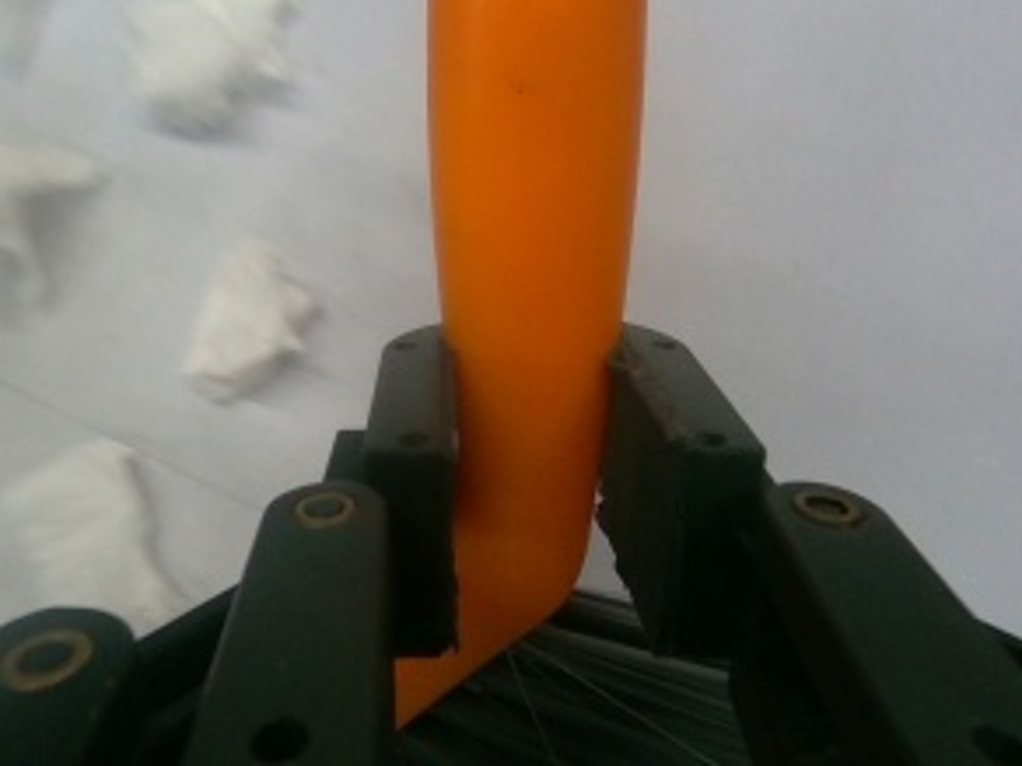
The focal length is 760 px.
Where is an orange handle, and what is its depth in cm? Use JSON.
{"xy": [537, 26], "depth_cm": 7.9}
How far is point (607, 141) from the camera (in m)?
0.085
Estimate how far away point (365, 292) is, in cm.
18.6
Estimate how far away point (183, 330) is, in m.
0.195
